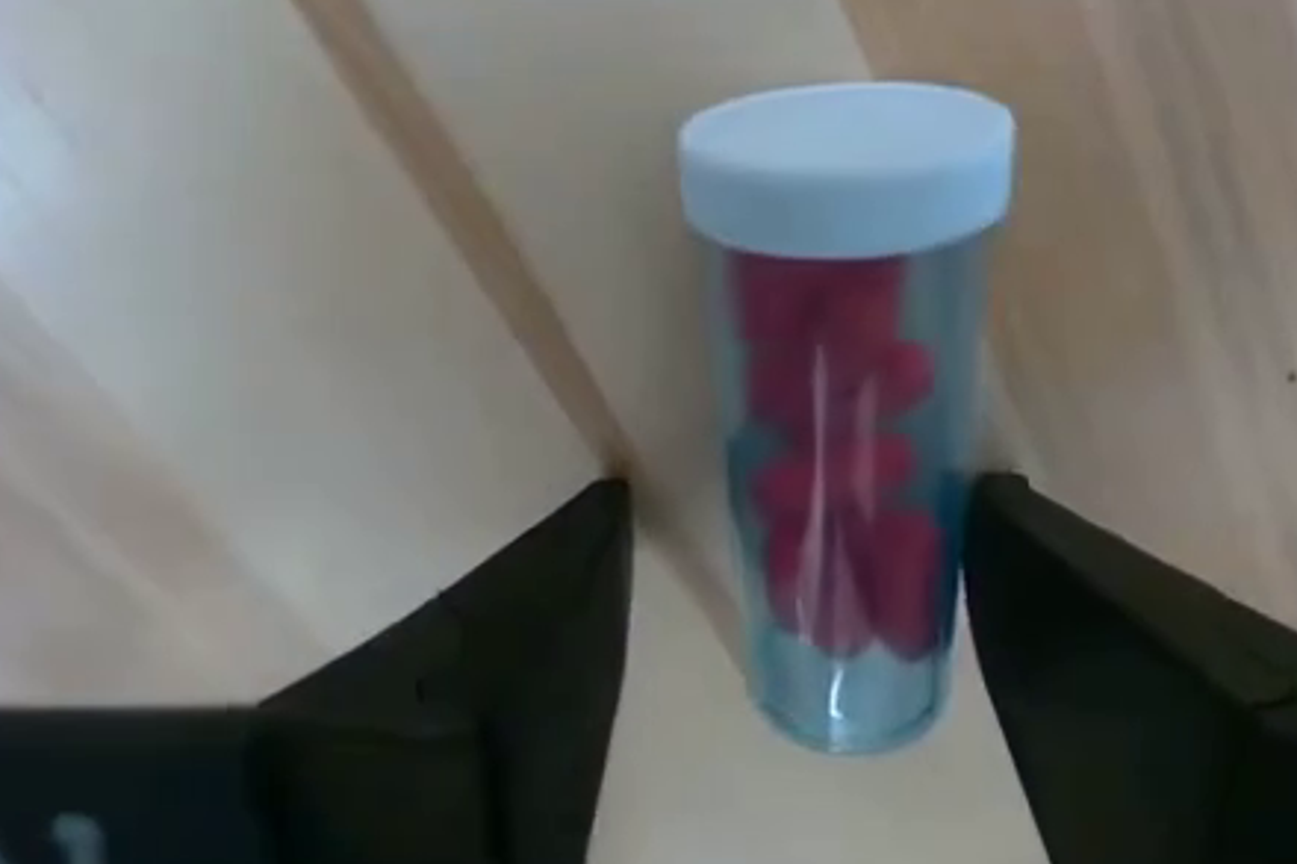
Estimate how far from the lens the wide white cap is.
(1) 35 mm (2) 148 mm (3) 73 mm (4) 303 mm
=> (3) 73 mm
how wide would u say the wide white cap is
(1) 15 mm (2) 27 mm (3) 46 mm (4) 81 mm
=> (2) 27 mm
